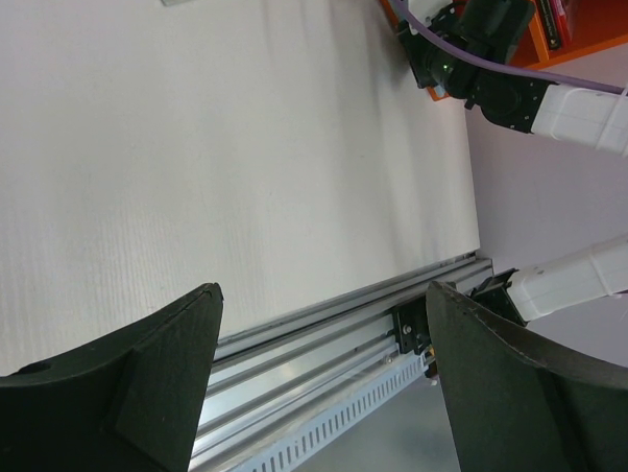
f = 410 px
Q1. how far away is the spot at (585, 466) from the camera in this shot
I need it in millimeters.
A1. ~60 millimeters.

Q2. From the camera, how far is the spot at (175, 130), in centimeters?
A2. ~34.9 centimeters.

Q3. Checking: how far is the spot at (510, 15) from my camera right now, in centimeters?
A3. ~44.3 centimeters.

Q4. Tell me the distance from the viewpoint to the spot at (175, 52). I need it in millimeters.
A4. ~353 millimeters.

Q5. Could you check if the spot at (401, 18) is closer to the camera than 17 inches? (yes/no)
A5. No.

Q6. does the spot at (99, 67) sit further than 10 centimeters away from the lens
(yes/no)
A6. Yes.

